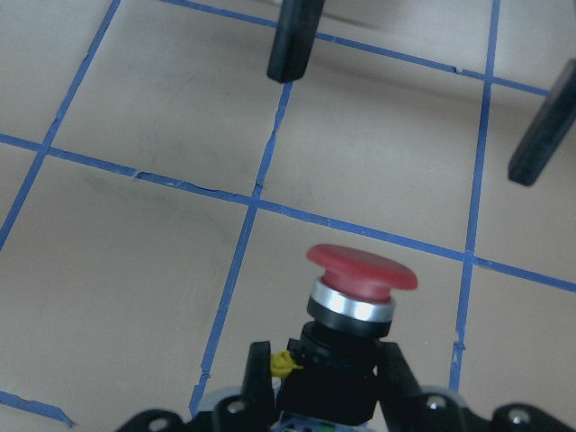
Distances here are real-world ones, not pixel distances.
Between pixel (431, 161) and pixel (409, 150), the distance is one inch.
The estimated depth of pixel (328, 135) from the camera is nineteen inches.
From the viewpoint of this photo, pixel (1, 120) is eighteen inches away.
The range from the camera to pixel (410, 313) is seventeen inches.
